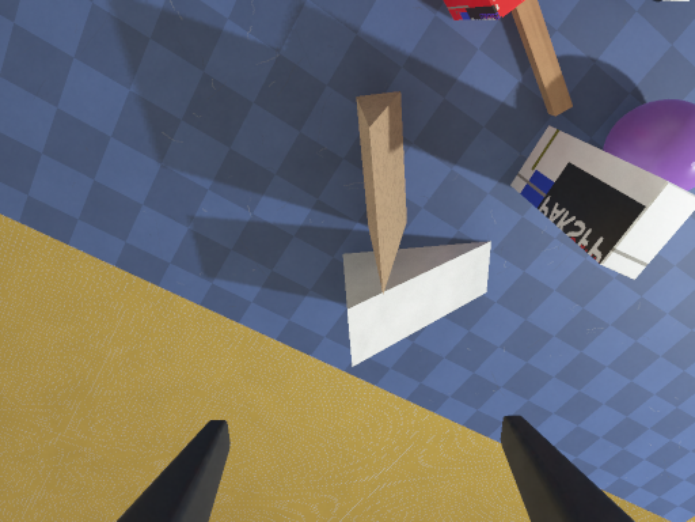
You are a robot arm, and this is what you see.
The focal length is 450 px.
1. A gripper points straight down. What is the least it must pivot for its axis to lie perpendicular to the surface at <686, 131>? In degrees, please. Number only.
38
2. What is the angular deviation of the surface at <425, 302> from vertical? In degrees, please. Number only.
57
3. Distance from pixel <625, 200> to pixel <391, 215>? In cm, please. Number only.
11.8
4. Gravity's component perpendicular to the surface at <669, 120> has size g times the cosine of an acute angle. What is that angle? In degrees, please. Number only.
57
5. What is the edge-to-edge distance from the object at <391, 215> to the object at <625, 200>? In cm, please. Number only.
7.4
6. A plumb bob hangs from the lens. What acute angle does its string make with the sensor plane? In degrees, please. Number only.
62
